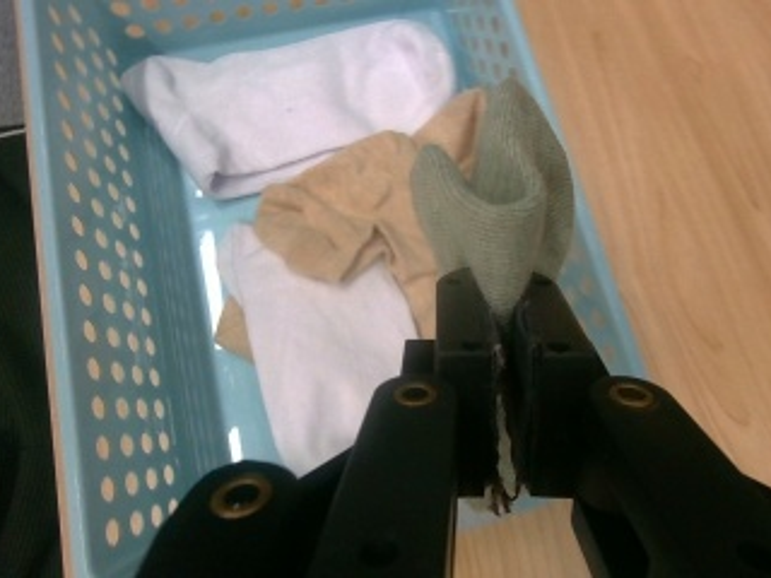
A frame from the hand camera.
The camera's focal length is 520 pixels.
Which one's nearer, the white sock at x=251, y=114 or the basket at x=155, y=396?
basket
